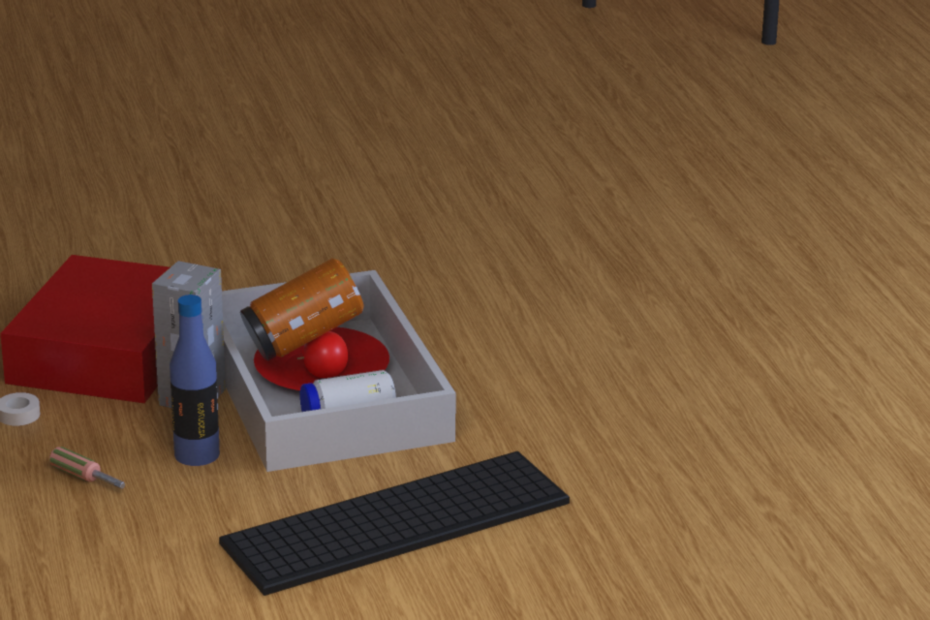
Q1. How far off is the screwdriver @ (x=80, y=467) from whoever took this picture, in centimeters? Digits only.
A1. 315

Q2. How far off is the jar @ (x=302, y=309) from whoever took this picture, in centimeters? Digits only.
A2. 331

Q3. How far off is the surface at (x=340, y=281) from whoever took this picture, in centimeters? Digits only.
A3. 332

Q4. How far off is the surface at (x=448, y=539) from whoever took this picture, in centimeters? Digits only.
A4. 304

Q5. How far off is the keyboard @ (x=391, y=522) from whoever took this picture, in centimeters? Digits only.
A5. 305

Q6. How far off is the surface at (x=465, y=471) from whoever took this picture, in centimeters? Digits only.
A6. 316

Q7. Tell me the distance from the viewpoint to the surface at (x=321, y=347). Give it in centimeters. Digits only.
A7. 335

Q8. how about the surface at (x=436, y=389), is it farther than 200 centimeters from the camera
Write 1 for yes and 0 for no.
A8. 1

